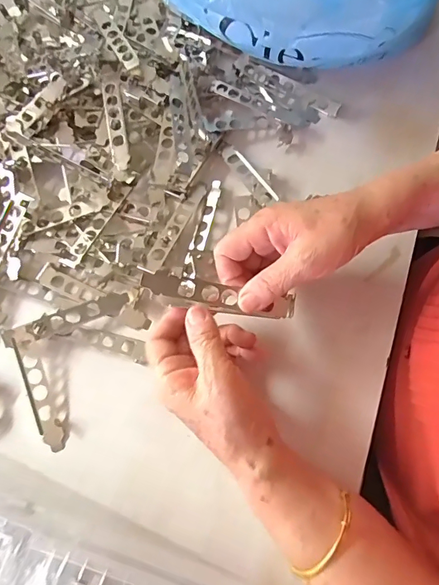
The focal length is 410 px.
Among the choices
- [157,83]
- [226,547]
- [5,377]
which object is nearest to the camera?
[226,547]

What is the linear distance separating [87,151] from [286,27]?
0.795 feet

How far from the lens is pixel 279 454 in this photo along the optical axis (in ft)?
1.033

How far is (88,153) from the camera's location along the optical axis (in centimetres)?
46.1

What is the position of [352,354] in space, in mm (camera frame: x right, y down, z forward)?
(129, 59, 390)

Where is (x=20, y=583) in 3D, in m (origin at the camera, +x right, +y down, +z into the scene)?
(-0.136, 0.202, 0.318)

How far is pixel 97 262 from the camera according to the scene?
42.7 centimetres

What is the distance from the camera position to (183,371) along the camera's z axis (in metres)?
0.336

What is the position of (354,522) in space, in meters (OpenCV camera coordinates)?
(0.103, 0.173, 0.312)

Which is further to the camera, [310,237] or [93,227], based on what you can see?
[93,227]

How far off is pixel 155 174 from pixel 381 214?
24.5 centimetres

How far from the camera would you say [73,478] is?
1.283 ft

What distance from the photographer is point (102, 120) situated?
46.1cm

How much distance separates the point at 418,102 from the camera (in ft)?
1.560

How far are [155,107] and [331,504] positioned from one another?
17.01 inches

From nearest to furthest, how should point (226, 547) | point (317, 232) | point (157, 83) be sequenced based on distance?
point (317, 232) → point (226, 547) → point (157, 83)

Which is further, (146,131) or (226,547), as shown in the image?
(146,131)

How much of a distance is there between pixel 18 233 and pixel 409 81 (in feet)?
1.585

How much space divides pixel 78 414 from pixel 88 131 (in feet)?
0.974

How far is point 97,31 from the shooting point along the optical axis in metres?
0.487

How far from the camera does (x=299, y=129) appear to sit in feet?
1.488

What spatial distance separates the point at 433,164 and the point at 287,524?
30.2 cm

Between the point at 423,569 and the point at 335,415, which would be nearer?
the point at 423,569
